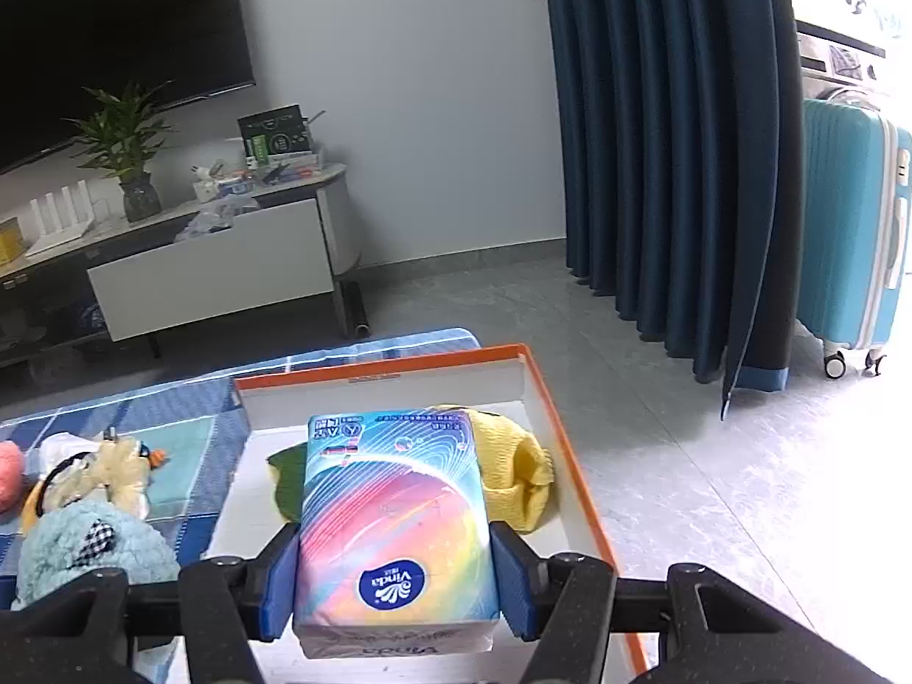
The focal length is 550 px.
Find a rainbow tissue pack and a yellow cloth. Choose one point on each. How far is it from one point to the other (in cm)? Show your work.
Rainbow tissue pack: pixel (394, 553), depth ~ 12.3 cm
Yellow cloth: pixel (513, 463), depth ~ 30.2 cm
Gap across the image ~ 6.7 cm
Depth gap = 30.2 - 12.3 = 17.9 cm
Total distance = sqrt(gap across the image**2 + depth gap**2) = sqrt(6.7**2 + 17.9**2) = 19.1 cm
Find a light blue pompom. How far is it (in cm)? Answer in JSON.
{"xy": [83, 536], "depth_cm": 15.4}
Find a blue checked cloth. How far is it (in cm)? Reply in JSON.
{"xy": [194, 420], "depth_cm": 48.4}
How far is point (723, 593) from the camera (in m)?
0.08
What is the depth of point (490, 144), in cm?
155.3
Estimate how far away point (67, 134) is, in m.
1.30
